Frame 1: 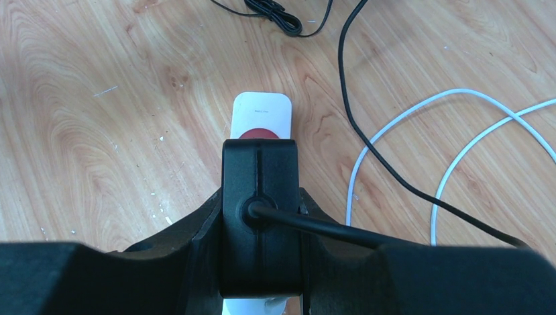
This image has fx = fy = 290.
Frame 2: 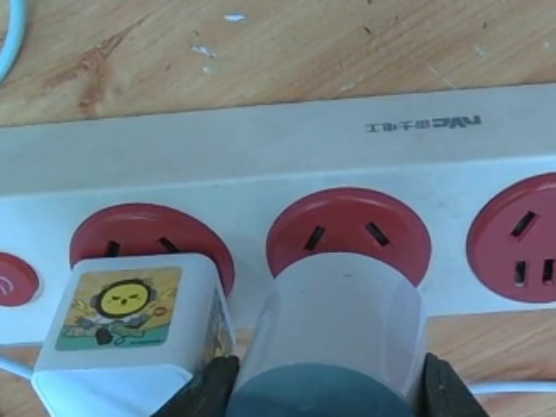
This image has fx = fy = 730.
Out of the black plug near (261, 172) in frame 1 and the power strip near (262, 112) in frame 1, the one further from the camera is the power strip.
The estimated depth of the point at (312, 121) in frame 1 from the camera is 25.0 cm.
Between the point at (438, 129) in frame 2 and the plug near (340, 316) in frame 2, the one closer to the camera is the plug near (340, 316) in frame 2.
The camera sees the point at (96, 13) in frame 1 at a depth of 27.5 cm.
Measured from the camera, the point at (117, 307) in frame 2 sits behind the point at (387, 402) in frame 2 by 3.4 cm.
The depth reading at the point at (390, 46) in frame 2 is 16.3 cm.
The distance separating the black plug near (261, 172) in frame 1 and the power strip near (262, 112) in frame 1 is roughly 11.7 cm.
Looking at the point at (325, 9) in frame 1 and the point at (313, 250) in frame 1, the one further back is the point at (325, 9) in frame 1.
